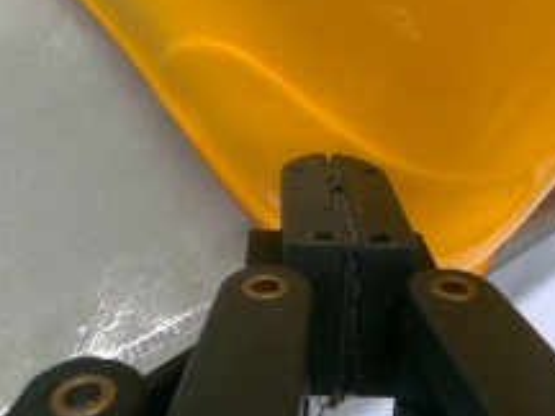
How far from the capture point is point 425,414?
7.8 cm

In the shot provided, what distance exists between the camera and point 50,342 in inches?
5.01

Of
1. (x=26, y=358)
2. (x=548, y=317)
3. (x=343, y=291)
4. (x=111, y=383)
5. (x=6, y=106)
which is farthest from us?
(x=548, y=317)

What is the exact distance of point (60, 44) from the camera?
160 mm

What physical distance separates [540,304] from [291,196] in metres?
0.329

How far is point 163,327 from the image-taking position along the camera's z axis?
0.134m

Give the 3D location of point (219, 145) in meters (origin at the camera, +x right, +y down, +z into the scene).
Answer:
(-0.016, -0.018, 0.157)

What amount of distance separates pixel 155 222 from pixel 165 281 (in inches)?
0.64

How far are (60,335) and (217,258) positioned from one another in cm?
4.1

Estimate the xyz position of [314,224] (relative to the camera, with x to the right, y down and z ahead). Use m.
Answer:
(0.006, 0.003, 0.090)

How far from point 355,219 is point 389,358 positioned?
0.023 meters

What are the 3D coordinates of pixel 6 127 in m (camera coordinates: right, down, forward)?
(-0.070, -0.021, 0.146)

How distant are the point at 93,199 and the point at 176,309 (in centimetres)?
3.6

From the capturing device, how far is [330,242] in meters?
0.084

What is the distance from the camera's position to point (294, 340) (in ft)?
0.217

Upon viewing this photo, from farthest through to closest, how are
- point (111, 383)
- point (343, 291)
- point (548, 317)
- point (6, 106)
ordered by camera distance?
point (548, 317) → point (6, 106) → point (343, 291) → point (111, 383)

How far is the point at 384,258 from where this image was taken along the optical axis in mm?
83

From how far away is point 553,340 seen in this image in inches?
14.22

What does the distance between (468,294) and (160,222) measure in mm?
90

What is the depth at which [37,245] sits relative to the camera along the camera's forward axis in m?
0.136

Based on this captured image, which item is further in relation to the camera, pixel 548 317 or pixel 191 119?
pixel 548 317

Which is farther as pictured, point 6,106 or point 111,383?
point 6,106

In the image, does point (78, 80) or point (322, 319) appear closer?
point (322, 319)
